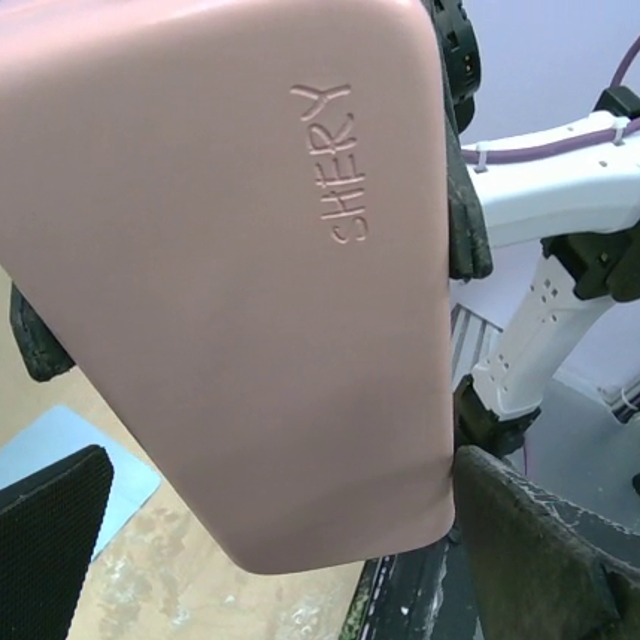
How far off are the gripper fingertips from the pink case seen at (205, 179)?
I estimate 0.085 m.

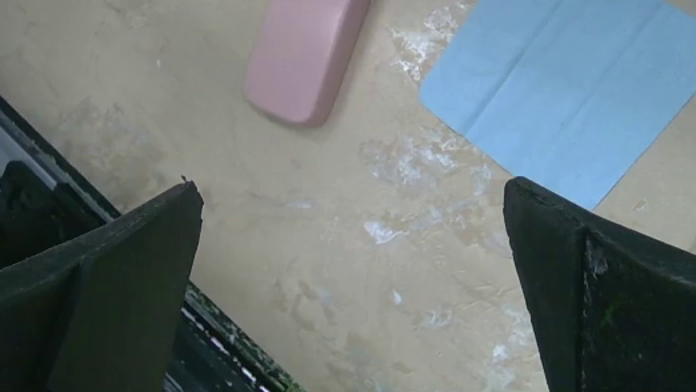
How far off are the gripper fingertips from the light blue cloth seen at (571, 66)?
I estimate 0.232 m.

